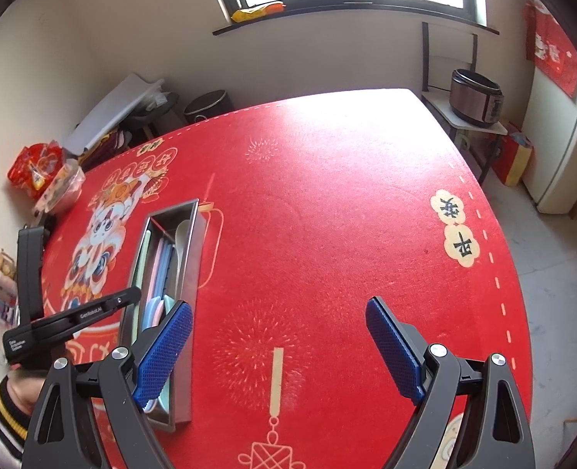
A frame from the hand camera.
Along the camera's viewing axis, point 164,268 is 299 millimetres out.
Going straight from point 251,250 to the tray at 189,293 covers 92 millimetres.
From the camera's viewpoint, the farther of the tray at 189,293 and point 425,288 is the tray at 189,293.
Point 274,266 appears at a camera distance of 271 millimetres.
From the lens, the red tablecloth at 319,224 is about 290 millimetres away.
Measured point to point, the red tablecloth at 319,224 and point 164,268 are 220 millimetres apart.
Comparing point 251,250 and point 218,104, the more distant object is point 218,104.
